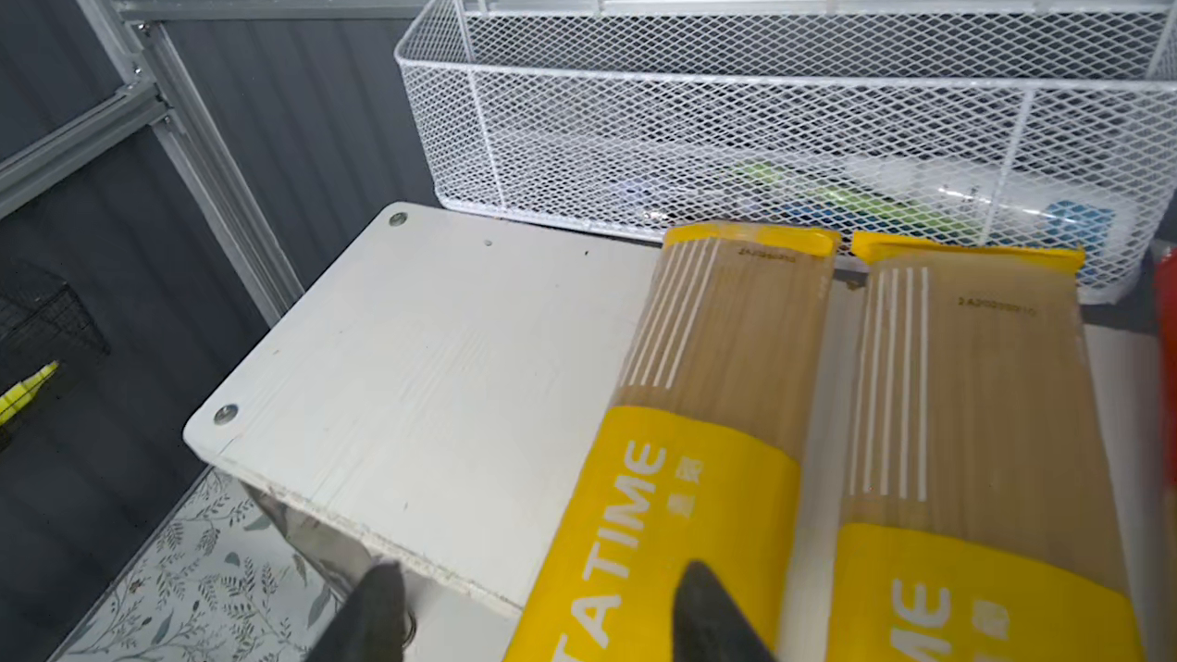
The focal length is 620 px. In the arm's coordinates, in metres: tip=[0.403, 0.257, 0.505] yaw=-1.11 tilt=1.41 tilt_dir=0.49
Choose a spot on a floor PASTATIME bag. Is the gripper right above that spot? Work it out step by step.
Floor PASTATIME bag: at (691, 468)
Spot straight below the gripper: below the image
Offset right in the image ≈ 0.040 m
Offset up in the image ≈ 0.096 m
Image right, in the arm's axes = (cos(yaw), sin(yaw)) = (cos(-1.11), sin(-1.11)) = (0.445, -0.896)
Image up, in the arm's axes = (-sin(yaw), cos(yaw)) = (0.896, 0.445)
Move = offset right × image right + offset up × image up = 0.040 × (0.445, -0.896) + 0.096 × (0.896, 0.445) = (0.104, 0.007) m
New position = tip + move = (0.403, 0.257) + (0.104, 0.007) = (0.507, 0.264) m
Length of the move = √(0.104² + 0.007²) = 0.104 m
Lined up (within 0.02 m)? 0.104 ≥ 0.02, so no
